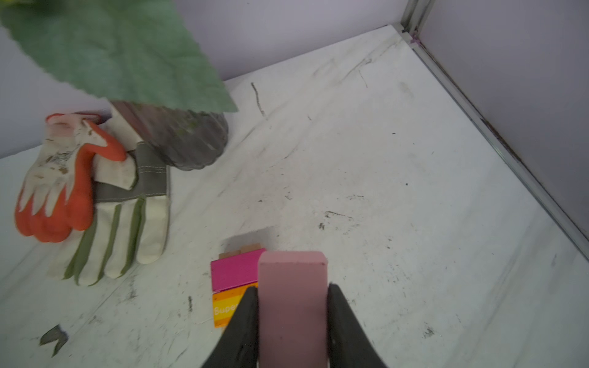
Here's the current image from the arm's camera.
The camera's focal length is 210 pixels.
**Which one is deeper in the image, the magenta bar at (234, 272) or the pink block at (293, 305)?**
magenta bar

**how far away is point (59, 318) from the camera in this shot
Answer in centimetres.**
23.9

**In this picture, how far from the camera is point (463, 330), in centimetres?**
21.1

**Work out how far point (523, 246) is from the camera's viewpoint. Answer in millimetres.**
235

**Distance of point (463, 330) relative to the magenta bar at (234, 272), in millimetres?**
242

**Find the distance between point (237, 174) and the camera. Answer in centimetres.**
29.1

